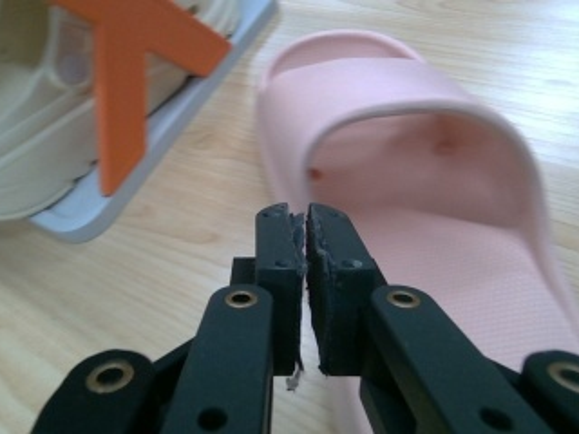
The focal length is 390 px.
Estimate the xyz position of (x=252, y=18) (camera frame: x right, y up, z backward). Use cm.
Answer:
(-2.9, 15.5, -30.6)

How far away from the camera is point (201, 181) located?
0.23 metres

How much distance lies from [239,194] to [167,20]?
0.11 m

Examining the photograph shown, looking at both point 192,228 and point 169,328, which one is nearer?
point 169,328

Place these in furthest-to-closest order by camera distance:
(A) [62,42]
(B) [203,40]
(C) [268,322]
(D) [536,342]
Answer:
(B) [203,40] > (A) [62,42] > (D) [536,342] > (C) [268,322]

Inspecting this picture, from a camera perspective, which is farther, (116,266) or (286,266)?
(116,266)

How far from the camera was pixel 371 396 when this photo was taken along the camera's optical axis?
71mm

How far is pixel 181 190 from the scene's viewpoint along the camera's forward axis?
233 millimetres

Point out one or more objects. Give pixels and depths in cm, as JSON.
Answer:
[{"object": "pink slipper", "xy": [417, 170], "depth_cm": 20.5}]

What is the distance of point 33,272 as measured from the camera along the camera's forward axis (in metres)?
0.22

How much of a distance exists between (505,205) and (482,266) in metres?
0.03

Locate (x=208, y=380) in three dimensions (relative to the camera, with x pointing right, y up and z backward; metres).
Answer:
(-0.011, -0.022, -0.053)

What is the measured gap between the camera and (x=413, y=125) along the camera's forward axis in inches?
8.28

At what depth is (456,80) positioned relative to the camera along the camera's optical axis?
0.25 metres

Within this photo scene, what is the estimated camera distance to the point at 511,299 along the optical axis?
0.17 meters

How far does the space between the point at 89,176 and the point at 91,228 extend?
3.8 centimetres

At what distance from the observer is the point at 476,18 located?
0.898 ft

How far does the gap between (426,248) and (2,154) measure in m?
0.22
